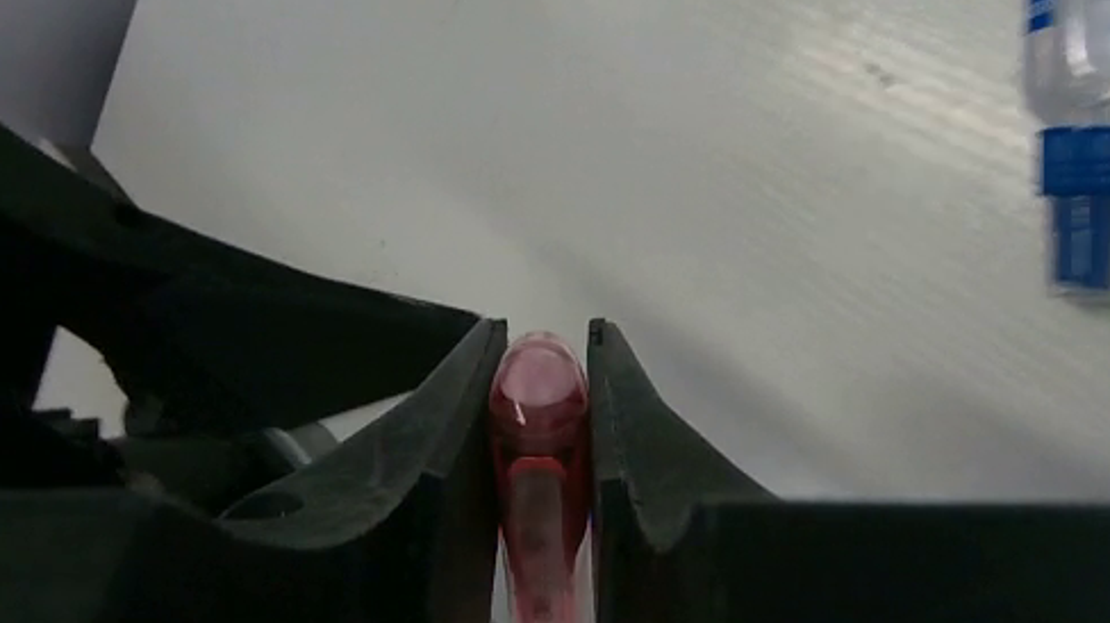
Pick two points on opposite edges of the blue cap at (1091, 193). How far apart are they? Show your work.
Actual size ≈ 3.7 cm
Edges: (1091, 128), (1091, 287)
Apparent size = 287 - 128 = 159 px
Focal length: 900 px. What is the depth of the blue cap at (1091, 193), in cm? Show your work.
Depth = focal length × actual size / apparent size = 900 × 3.7 / 159 = 20.9 cm
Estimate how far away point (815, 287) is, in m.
0.265
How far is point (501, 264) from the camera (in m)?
0.339
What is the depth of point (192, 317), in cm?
18.3
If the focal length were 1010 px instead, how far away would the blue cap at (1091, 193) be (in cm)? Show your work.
Depth = focal length × actual size / apparent size = 1010 × 3.7 / 159 = 23.5 cm
